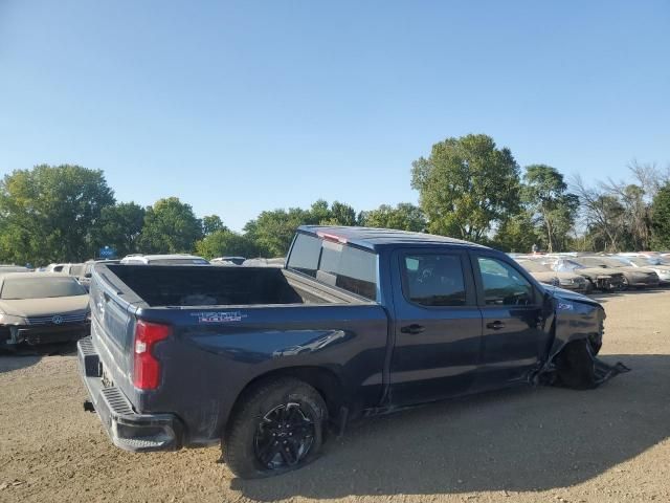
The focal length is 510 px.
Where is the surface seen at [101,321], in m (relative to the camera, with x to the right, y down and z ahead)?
(-1.94, 0.58, 4.19)

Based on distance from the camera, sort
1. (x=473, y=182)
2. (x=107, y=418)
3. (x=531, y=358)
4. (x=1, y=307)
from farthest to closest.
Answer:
(x=473, y=182), (x=1, y=307), (x=531, y=358), (x=107, y=418)

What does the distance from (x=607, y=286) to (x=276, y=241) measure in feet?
208

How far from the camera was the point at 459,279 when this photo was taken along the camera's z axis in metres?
4.63

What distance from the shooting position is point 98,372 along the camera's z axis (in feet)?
13.8

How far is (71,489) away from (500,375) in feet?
12.1

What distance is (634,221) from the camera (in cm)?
4950

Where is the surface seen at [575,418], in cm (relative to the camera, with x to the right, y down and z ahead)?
(234, 163, 493)

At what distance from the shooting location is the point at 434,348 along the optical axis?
4.27 meters

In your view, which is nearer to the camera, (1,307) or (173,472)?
(173,472)

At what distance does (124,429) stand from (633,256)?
107ft

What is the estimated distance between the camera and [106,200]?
69250mm

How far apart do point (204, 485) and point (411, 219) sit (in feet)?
196

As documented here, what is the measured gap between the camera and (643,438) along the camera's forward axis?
447 cm

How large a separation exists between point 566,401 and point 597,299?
13353 mm

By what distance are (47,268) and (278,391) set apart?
82.4 feet

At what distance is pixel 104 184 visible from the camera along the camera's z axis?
69562 millimetres

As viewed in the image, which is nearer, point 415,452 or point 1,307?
point 415,452

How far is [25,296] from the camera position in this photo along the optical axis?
9383 millimetres

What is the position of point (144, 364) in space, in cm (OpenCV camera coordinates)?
(-118, 70, 313)

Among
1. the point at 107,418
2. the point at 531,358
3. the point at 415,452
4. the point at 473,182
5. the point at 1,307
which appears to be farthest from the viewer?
the point at 473,182

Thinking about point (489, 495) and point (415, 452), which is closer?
point (489, 495)

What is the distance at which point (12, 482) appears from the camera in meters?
3.54
